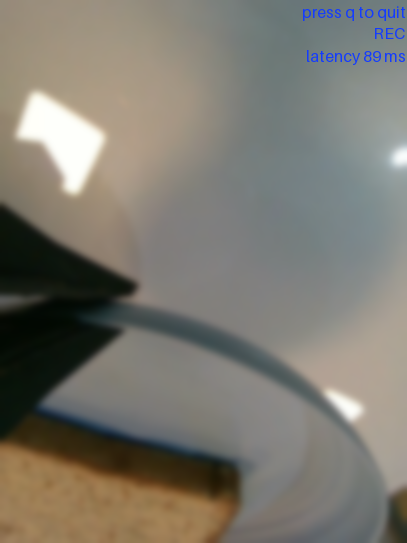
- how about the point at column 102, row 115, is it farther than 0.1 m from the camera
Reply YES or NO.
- YES
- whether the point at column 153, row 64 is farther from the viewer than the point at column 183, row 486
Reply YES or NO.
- YES
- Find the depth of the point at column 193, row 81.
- ~0.228 m
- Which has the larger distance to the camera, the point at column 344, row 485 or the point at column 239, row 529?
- the point at column 239, row 529
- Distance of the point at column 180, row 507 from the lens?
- ~0.141 m
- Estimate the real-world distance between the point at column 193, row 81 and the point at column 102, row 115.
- ~0.068 m
